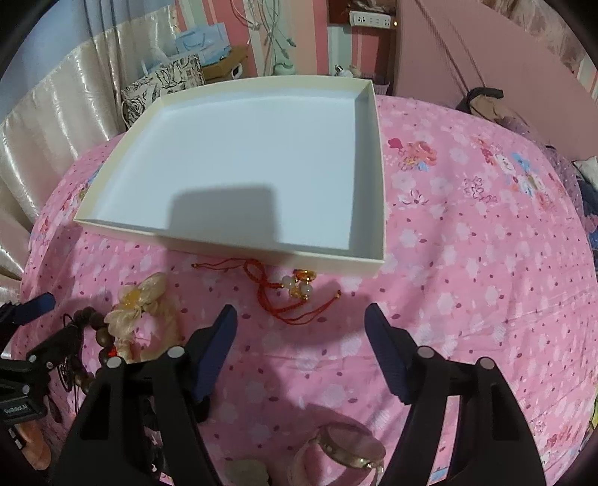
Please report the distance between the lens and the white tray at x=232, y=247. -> Along the camera's viewing axis, the white tray at x=232, y=247 is 148 mm out.
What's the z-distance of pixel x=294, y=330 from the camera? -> Pixel x=294, y=330 is at a depth of 147 mm.
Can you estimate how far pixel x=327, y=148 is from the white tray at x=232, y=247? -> Pixel x=327, y=148 lies at a distance from the white tray at x=232, y=247 of about 139 mm.
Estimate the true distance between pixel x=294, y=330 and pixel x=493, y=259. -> The segment joining pixel x=294, y=330 and pixel x=493, y=259 has a length of 177 mm.
